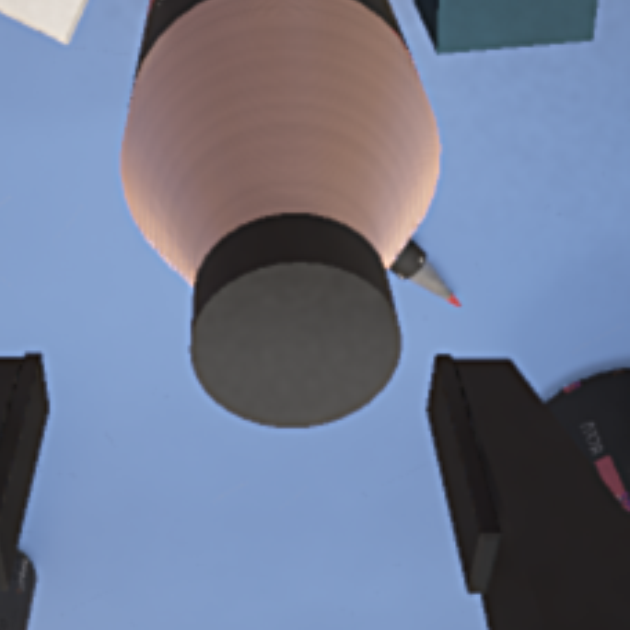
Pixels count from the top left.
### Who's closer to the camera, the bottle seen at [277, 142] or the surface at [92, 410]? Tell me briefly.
The bottle seen at [277, 142] is in front.

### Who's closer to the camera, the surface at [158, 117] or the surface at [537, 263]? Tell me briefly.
The closer one is the surface at [158, 117].

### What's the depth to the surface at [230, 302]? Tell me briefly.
It's roughly 5.2 inches from the lens.

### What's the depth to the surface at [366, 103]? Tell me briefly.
6.3 inches or so.

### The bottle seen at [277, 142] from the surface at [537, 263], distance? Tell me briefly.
8.4 inches or so.

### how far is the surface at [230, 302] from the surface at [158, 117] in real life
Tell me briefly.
About 1.9 inches.

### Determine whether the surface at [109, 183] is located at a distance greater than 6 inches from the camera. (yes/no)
yes

